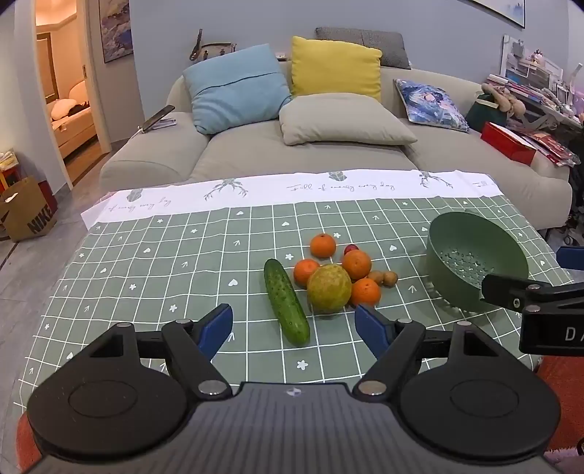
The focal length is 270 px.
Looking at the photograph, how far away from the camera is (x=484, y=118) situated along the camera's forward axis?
103.2cm

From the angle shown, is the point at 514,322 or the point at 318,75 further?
the point at 318,75

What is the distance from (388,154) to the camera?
32.34 inches

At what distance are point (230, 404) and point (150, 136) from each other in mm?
1032

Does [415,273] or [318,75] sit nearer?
[415,273]

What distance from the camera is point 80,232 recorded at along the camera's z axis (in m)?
1.30

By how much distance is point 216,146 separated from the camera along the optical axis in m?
0.91

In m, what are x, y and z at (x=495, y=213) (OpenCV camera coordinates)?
(0.531, -0.078, 0.571)

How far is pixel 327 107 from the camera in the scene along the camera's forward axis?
2.910 feet

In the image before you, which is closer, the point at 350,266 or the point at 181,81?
the point at 350,266

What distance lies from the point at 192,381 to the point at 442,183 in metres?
0.80

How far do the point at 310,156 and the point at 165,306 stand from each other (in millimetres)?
594

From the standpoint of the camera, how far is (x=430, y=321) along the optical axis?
361 mm

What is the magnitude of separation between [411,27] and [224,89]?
1.16 metres

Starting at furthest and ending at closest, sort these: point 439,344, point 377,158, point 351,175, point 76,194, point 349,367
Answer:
point 76,194 → point 377,158 → point 351,175 → point 349,367 → point 439,344

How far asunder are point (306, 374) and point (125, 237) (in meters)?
0.48

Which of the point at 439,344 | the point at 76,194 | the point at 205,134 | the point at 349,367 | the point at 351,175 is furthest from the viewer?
the point at 76,194

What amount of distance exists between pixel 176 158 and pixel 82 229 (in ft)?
3.56

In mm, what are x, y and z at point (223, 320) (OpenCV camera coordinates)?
(-32, 36, 121)

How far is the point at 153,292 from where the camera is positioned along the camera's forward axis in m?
0.41

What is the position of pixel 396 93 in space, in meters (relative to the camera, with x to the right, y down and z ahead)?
(0.529, -0.773, 1.174)

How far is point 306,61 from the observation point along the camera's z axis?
1046 mm

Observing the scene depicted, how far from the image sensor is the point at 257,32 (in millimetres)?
1134
